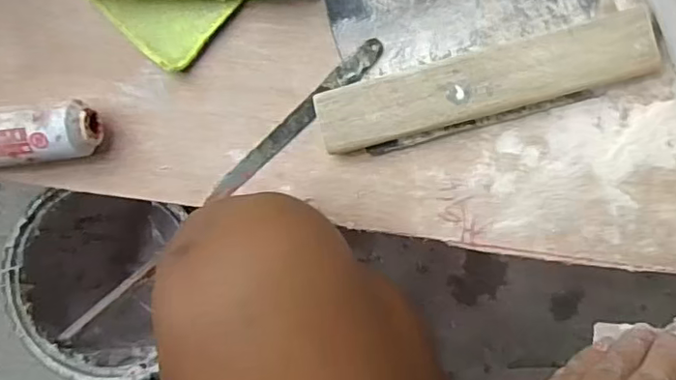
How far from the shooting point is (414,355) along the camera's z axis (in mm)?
328

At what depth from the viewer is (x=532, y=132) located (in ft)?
1.154

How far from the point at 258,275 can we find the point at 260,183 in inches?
4.37

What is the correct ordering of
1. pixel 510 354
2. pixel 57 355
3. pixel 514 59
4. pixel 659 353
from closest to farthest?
pixel 659 353, pixel 514 59, pixel 57 355, pixel 510 354

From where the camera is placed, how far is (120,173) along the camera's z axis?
15.37 inches

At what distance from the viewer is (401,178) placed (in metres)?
0.363

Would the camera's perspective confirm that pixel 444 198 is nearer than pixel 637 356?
No

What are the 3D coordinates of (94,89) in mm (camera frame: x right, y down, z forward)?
(-160, -66, 388)

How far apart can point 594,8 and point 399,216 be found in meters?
0.170

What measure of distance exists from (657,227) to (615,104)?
0.079 m

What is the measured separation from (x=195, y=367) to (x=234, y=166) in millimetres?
136

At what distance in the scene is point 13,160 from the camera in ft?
1.204

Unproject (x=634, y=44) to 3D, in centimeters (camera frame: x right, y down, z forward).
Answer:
(16.9, -8.3, 32.2)

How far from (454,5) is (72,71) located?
0.826ft

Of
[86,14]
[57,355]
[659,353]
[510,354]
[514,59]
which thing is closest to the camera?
[659,353]

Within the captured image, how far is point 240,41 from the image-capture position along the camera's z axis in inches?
14.70

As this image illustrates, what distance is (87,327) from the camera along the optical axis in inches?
20.45

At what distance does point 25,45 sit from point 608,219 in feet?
1.280

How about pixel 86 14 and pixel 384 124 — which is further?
pixel 86 14

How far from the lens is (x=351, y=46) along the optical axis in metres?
0.356

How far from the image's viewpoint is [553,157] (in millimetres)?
350

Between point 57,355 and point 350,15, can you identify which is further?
point 57,355

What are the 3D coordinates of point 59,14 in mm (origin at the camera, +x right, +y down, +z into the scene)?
(-181, -115, 385)
